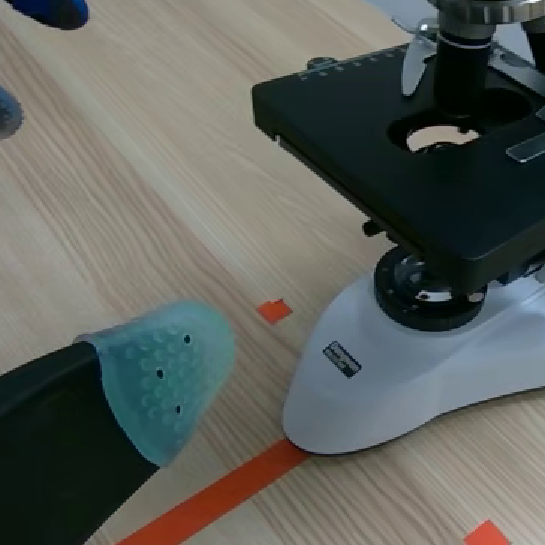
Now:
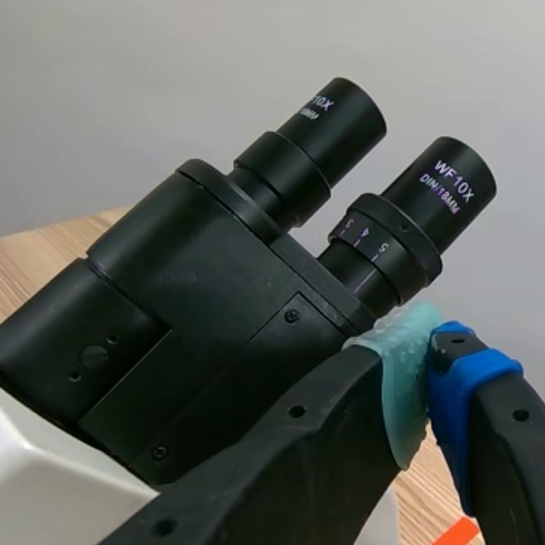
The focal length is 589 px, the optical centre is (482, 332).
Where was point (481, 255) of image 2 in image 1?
out of view
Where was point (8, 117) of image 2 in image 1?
out of view
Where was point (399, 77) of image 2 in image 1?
out of view
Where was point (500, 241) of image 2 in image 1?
out of view
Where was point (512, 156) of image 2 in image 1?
out of view
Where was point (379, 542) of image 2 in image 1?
out of view
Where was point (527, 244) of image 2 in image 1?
out of view
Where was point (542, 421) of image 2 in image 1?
on the gripper
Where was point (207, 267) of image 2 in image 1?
out of view
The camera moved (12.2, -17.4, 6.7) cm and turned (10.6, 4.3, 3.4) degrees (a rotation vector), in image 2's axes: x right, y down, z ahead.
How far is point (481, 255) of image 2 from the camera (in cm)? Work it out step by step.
Same point in image 1: out of view, so can't triangulate
Depth by eye ≈ 123.2 cm
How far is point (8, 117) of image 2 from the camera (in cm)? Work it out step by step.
Same point in image 1: out of view, so can't triangulate
Depth by eye ≈ 103.4 cm
